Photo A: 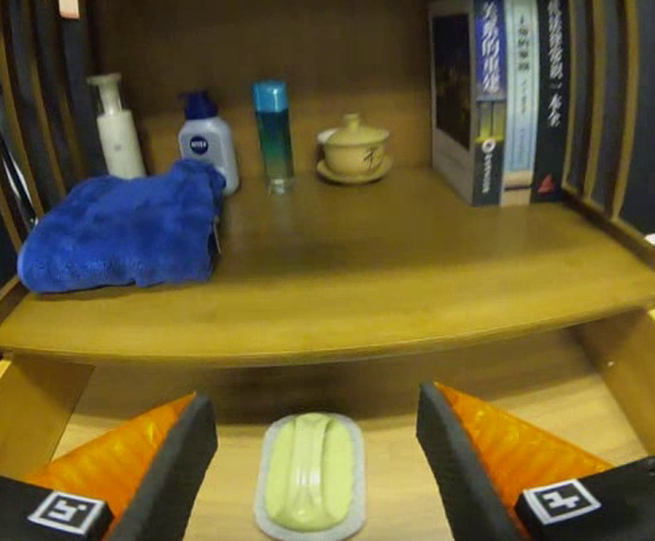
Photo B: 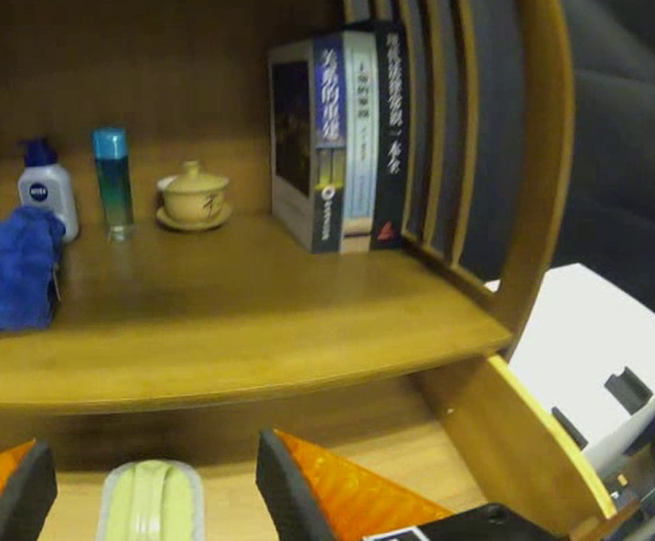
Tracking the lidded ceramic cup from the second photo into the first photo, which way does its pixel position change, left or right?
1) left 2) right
2)
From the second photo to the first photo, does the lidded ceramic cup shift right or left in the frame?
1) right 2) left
1)
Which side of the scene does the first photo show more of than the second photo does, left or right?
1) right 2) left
2)
